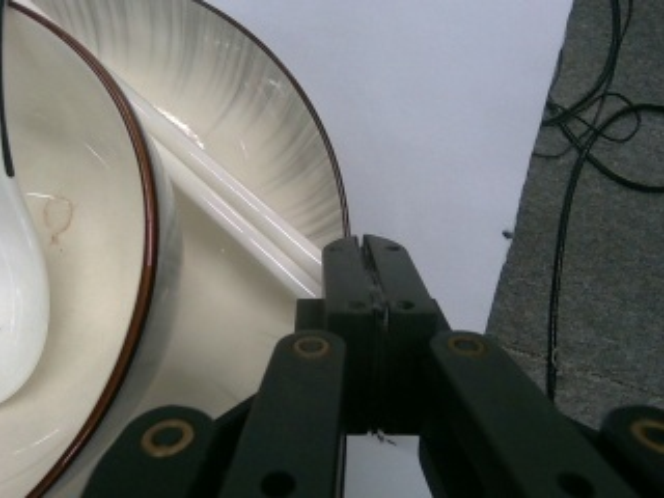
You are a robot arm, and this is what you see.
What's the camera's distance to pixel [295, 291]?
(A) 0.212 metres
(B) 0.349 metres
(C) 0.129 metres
(C) 0.129 metres
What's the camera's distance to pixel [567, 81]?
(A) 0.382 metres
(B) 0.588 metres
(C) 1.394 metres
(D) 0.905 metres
(D) 0.905 metres
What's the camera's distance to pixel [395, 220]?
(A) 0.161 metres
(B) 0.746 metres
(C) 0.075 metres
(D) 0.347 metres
(A) 0.161 metres
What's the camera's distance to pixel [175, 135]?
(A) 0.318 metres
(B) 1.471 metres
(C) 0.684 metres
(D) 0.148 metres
(D) 0.148 metres
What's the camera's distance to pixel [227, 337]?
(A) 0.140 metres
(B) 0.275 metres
(A) 0.140 metres
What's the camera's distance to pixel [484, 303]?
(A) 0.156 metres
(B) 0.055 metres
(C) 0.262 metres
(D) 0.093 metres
(A) 0.156 metres
